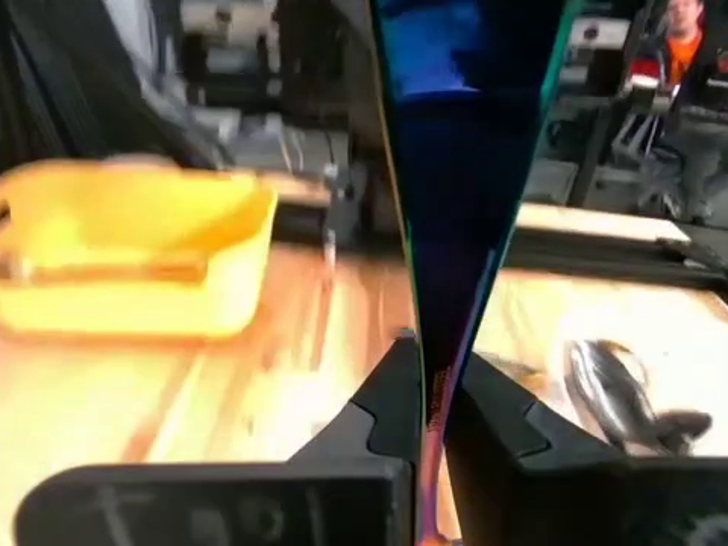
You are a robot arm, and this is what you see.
camera-to-pixel x=663, y=199 minus camera-to-pixel x=291, y=254, in inches? Round it. Just the number.
Answer:
99
whats closer to the camera pixel x=527, y=146 or pixel x=686, y=222
Answer:
pixel x=527, y=146
I'm wondering how far pixel x=340, y=178 is from pixel x=663, y=199. (Unit: inches) Round it. Just the number.
Answer:
123
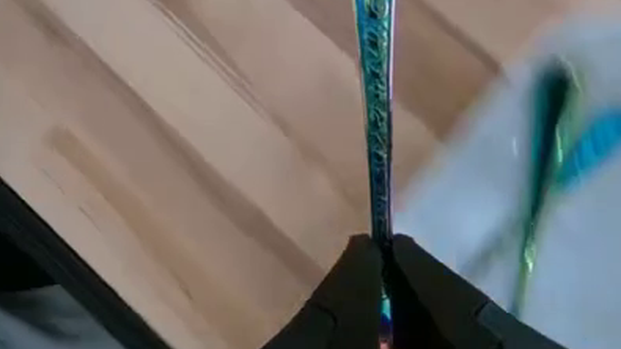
whats closer to the camera pixel x=579, y=348 or pixel x=129, y=38
Answer:
pixel x=579, y=348
I'm wondering how far pixel x=522, y=29 is from pixel x=129, y=38. (Unit: inches) Round it. Just the number.
Answer:
8
